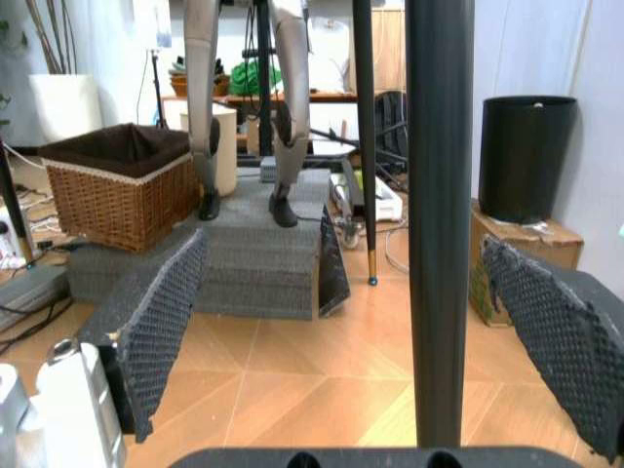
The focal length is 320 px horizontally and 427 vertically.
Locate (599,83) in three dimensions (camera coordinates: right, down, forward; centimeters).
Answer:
(69.0, -26.6, 74.3)

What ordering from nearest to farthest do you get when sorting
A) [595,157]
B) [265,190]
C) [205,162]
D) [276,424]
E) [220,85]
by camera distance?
[276,424]
[595,157]
[205,162]
[265,190]
[220,85]

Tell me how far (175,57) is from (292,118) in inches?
72.64

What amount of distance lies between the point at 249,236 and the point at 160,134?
0.526 metres

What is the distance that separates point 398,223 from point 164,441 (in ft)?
3.604

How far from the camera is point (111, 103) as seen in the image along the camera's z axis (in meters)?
2.491

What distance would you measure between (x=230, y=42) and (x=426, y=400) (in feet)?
7.977

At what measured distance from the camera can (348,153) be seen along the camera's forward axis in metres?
2.033

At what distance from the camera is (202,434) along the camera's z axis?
0.599 metres

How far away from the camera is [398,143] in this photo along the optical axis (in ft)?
6.594

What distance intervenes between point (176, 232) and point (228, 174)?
0.344 meters

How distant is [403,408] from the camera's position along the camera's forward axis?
2.111 ft

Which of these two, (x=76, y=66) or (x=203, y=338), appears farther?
(x=76, y=66)

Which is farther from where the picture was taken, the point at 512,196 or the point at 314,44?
the point at 314,44

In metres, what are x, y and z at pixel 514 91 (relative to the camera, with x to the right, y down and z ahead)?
(0.703, -0.363, 1.067)

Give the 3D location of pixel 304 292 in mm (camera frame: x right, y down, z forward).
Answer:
(-12, 121, 862)

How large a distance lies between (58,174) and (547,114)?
4.323 ft

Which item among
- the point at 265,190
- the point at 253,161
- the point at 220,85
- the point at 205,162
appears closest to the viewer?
the point at 205,162

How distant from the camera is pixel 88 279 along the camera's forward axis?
0.928 m

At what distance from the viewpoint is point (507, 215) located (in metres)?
0.860

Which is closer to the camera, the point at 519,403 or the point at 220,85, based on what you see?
the point at 519,403

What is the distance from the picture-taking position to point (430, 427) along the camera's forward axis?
0.923ft

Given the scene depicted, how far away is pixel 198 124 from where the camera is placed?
3.035 ft
